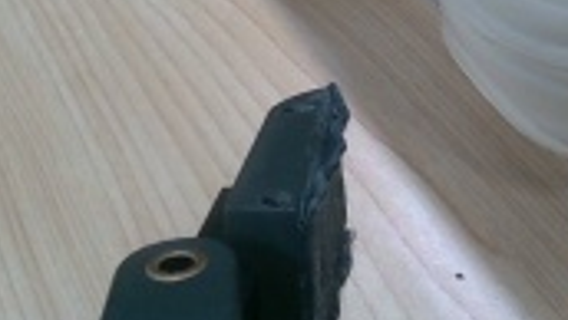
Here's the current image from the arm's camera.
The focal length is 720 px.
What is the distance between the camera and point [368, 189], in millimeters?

198 mm

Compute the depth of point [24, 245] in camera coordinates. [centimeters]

22.0 cm

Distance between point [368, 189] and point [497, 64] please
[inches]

2.3 in

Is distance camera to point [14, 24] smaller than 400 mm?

yes

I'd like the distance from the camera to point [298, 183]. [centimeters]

8.2 cm

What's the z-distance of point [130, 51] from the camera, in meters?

0.253 m

